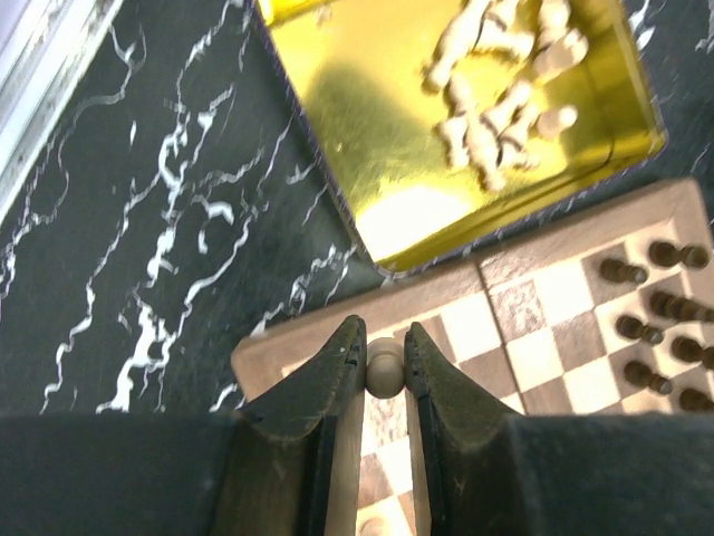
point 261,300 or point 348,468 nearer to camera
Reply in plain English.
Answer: point 348,468
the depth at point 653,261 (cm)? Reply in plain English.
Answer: It's about 27.1 cm away.
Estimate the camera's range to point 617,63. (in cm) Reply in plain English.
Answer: 25.2 cm.
